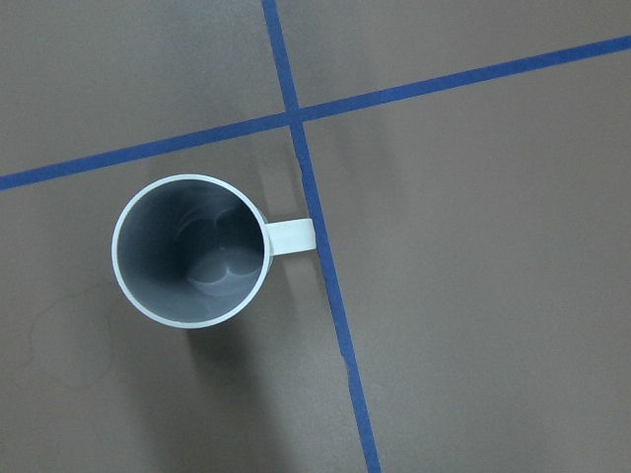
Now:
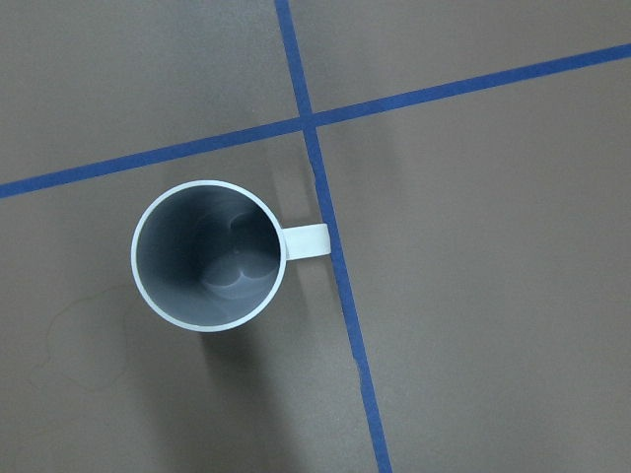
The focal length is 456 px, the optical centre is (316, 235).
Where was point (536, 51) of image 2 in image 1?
[524, 46]
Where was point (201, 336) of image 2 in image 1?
[186, 334]
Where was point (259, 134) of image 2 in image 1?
[245, 129]
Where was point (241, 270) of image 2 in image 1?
[227, 267]
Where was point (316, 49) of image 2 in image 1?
[303, 43]
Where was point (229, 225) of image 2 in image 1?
[215, 221]
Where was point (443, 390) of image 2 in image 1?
[431, 387]
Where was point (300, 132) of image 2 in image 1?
[286, 127]
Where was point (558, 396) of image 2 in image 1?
[547, 392]
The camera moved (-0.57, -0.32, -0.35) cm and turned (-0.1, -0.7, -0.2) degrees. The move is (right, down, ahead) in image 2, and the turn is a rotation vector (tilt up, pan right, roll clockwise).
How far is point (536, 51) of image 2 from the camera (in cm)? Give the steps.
Same point in image 1: (524, 46)
Lens distortion: small
Without the rotation = (524, 46) rotated by (0.1, 0.7, 0.2) degrees = (532, 45)
Disparity in y = 45 - 51 = -6 px, too small to triangulate
Depth by eye: about 34.2 cm
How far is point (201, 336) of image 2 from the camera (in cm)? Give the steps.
Same point in image 1: (186, 334)
Lens distortion: small
Without the rotation = (186, 334) rotated by (0.1, 0.7, 0.2) degrees = (192, 332)
Disparity in x = 192 - 201 = -9 px, too small to triangulate
Depth by eye: about 34.4 cm
